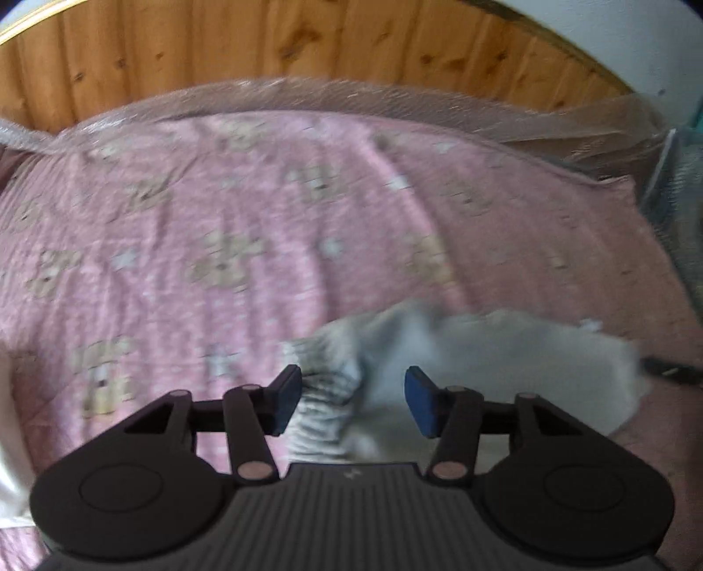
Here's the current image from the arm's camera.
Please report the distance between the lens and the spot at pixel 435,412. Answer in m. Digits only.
0.098
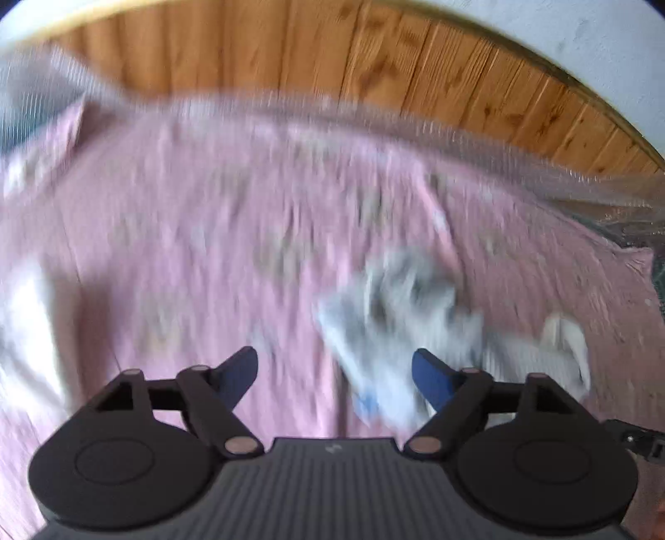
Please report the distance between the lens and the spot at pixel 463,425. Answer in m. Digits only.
0.066
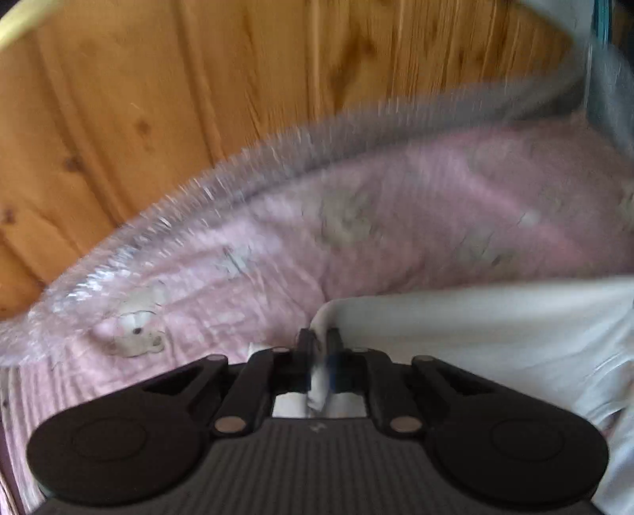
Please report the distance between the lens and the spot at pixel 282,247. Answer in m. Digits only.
0.204
